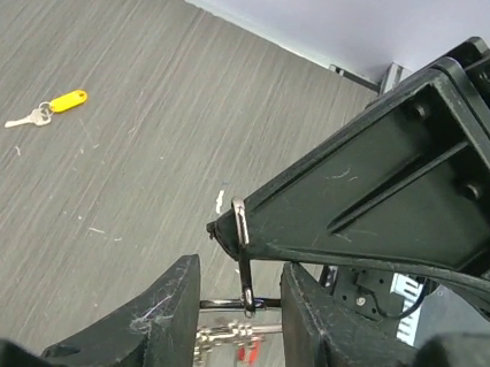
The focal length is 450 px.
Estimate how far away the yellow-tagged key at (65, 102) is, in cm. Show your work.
True span ≈ 4.6 cm
Edges: (51, 108), (85, 94)
Span in pixels = √((85 − 51)² + (108 − 94)²) = 37 px
Depth = focal length × true span / span in pixels = 450 × 4.6 / 37 = 55.9 cm
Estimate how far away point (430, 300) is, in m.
0.579
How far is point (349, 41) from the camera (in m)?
0.711
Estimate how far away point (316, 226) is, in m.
0.142
